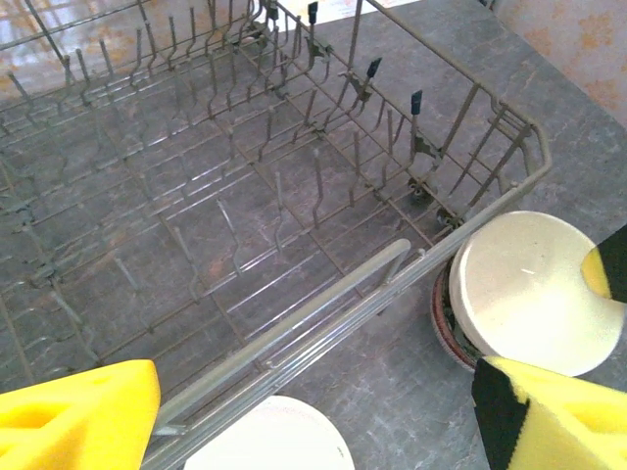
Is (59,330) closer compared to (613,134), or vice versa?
(59,330)

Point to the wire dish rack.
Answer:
(328, 300)

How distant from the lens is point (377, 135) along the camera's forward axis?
1.605 ft

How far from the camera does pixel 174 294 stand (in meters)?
0.376

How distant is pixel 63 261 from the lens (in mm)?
387

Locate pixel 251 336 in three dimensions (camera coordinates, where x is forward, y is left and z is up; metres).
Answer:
(0.358, 0.053, -0.093)

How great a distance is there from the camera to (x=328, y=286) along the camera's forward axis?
38.6cm

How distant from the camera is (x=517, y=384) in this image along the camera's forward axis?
0.246 ft

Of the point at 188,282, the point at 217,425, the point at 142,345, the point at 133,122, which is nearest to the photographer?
the point at 217,425

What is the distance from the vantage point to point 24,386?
33.3 cm

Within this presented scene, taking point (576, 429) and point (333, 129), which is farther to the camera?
point (333, 129)

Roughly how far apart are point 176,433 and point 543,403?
0.514 ft

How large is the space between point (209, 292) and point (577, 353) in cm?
30.1

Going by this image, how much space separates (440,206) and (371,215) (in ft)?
0.243

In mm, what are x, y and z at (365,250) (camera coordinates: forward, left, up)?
(406, -60, -15)

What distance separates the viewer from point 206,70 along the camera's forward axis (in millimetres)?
541

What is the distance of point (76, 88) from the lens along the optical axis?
0.517 m

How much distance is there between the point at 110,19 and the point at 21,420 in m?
0.550
